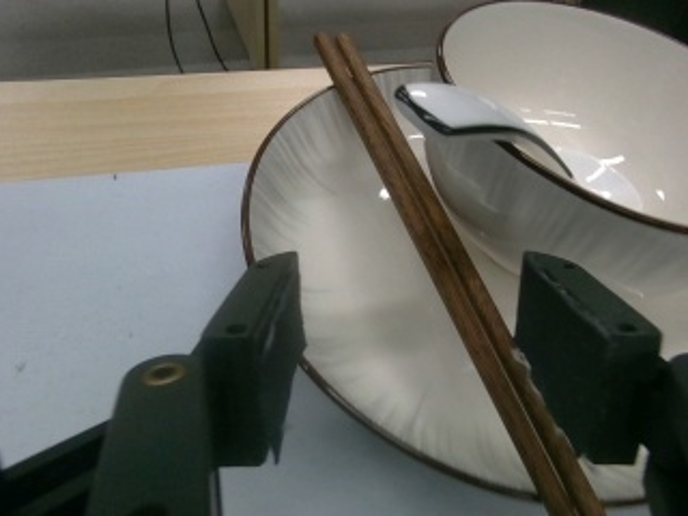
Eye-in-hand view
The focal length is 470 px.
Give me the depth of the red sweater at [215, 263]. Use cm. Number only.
Not visible

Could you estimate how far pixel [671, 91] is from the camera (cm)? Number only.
16.4

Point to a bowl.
[639, 138]

